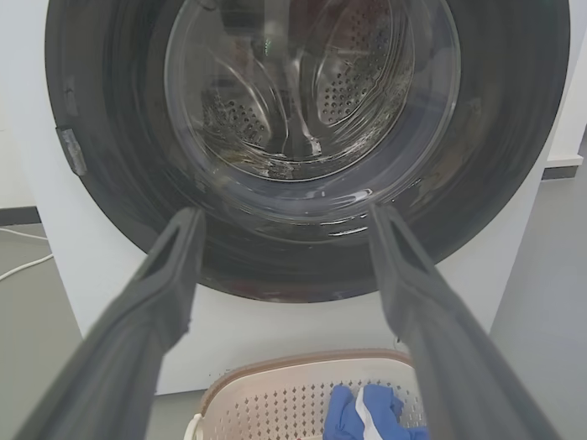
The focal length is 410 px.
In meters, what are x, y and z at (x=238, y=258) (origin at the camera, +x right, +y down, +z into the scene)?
(-0.063, 0.044, 0.478)

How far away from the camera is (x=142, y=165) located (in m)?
0.416

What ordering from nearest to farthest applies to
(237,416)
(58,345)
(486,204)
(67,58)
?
(67,58) < (486,204) < (237,416) < (58,345)

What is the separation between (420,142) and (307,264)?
196 millimetres

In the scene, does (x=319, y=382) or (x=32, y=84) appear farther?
(x=319, y=382)

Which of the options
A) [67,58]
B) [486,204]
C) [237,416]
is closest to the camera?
[67,58]

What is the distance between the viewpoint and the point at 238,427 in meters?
0.549

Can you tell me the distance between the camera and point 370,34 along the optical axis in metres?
0.415

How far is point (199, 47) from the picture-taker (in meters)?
0.400

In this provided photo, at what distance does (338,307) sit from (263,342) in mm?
119

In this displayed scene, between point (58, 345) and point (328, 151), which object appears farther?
point (58, 345)

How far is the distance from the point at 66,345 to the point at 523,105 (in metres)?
0.794

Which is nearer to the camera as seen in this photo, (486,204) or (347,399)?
(486,204)

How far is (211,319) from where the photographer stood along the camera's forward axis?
56.5 cm

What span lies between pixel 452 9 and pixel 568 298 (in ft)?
2.375

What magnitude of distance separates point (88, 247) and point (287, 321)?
0.895 ft

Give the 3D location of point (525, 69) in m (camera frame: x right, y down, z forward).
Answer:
(0.225, -0.146, 0.382)

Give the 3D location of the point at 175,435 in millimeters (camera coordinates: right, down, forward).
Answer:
(-168, 308, 611)

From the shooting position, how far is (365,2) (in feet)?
1.278

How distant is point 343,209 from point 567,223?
0.855m

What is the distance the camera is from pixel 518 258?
3.087 ft

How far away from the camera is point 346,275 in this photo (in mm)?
493

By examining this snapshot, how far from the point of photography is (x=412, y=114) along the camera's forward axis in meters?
0.485
